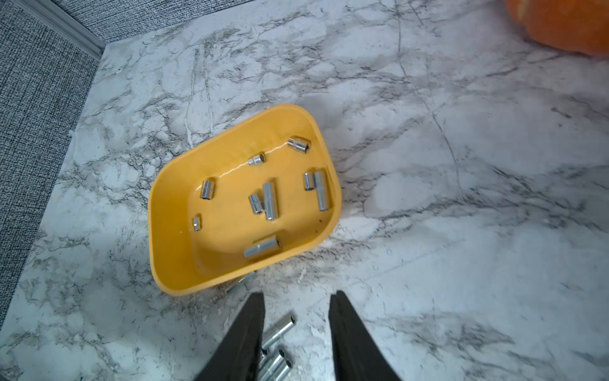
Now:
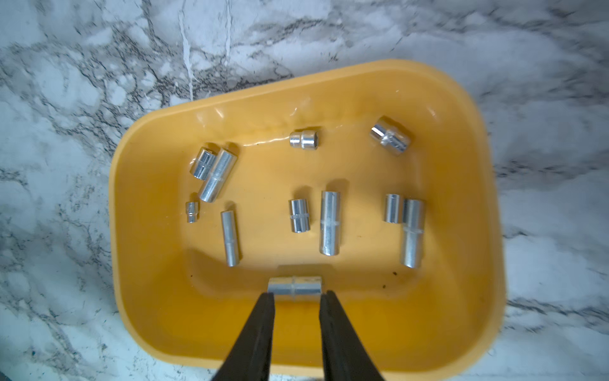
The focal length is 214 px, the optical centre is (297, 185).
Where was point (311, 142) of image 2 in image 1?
[259, 159]
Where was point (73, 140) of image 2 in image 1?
[121, 205]
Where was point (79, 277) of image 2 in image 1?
[120, 299]
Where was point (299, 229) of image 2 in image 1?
[256, 210]
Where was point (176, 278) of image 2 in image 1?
[187, 266]
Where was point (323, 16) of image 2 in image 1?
[258, 99]
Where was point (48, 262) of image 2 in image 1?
[99, 295]
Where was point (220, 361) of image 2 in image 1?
[210, 279]
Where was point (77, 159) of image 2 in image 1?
[124, 216]
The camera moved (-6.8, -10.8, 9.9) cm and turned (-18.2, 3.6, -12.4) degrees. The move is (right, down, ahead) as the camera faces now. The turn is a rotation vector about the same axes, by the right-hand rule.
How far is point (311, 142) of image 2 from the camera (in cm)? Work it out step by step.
In image 1: (259, 159)
Lens distortion: small
Corrected for the turn = (259, 159) rotated by (18.2, -3.6, 12.4) degrees = (255, 74)
Shift in y = 74 - 142 = -68 px
Pixels from centre = 74 - 185 = -111 px
Depth = (focal length * move down - pixels from centre * move ahead) / shift = (214 * (-10.8) - (-111) * 9.9) / (-68) = (-2311.2 - (-1098.9)) / (-68) = -1212.3 / (-68) = 17.8 cm
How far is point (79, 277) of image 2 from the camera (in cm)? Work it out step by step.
In image 1: (120, 299)
Lens distortion: small, but non-square pixels can throw off triangulation
Estimated depth: about 24.9 cm
